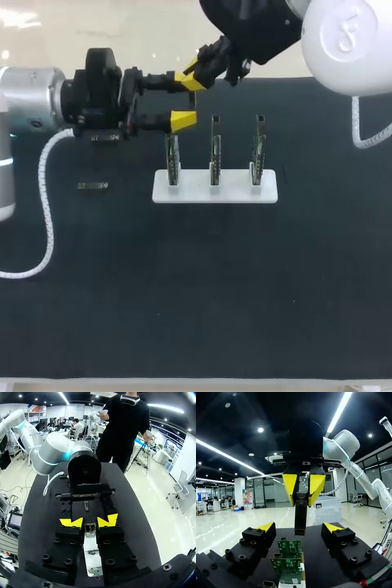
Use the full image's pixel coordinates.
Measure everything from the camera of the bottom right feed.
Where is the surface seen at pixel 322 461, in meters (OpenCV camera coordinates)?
(0.054, -0.056, 0.153)

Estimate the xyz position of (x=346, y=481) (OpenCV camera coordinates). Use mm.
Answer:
(3612, -628, 5141)

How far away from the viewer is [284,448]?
119.43 inches

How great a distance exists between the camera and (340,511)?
2.229 m

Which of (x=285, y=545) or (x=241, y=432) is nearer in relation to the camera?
(x=285, y=545)

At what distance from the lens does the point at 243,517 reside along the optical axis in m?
3.494

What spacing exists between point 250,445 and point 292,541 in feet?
10.523

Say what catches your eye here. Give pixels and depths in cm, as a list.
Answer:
- module (300, 519): 10.4 cm

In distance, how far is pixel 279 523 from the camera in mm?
2732

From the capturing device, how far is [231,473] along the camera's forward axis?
464.8 centimetres

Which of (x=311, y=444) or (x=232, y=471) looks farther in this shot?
(x=232, y=471)

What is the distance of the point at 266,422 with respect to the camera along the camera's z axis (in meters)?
1.579

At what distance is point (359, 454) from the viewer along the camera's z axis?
3142 mm

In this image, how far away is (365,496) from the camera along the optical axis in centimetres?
350.3

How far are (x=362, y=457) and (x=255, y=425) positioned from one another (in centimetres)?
500.3

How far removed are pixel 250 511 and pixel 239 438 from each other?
407.3cm

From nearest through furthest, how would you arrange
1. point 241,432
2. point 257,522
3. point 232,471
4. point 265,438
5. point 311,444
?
point 311,444, point 241,432, point 265,438, point 257,522, point 232,471

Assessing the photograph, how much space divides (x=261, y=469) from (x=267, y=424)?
3.587m
